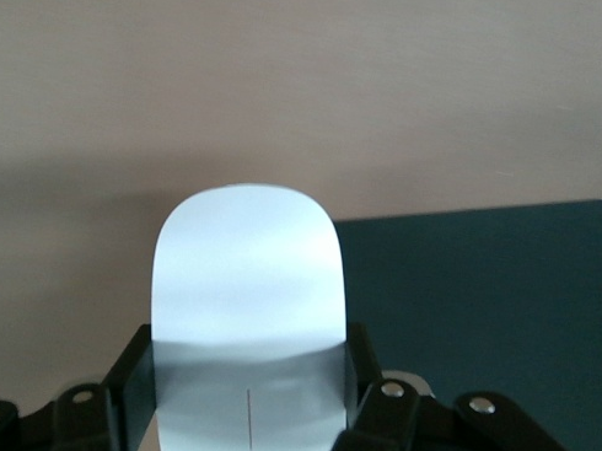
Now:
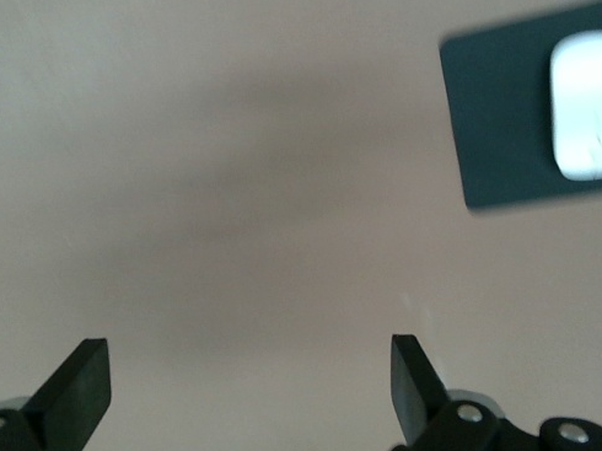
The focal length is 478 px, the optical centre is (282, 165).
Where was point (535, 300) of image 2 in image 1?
out of view
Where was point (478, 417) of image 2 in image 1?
on the gripper
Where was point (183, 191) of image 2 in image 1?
out of view
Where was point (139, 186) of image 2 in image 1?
out of view
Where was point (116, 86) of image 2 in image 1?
out of view
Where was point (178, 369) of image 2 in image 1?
out of view
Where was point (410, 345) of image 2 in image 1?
on the gripper
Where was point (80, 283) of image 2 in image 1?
out of view
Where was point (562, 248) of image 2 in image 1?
out of view
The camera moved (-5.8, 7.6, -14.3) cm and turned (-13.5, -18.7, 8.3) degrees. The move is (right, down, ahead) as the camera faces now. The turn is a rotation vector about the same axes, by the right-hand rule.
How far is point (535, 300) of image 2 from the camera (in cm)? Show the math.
In image 1: out of view, so can't triangulate
Depth by eye: about 44.8 cm
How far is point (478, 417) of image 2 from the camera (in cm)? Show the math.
In image 1: it moves with the camera, so can't triangulate
Depth by eye: about 10.1 cm
